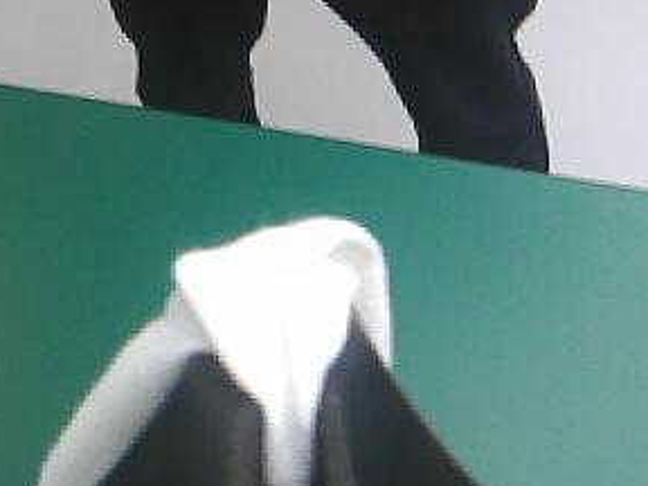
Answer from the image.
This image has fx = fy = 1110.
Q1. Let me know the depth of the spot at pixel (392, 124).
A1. 66.5 inches

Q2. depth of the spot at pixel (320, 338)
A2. 4.3 inches

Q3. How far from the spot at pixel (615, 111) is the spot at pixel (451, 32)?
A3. 27.8 inches

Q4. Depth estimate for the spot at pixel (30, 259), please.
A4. 25.6 inches

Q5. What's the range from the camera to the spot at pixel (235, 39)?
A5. 40.5 inches

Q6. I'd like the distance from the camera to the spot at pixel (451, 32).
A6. 36.8 inches

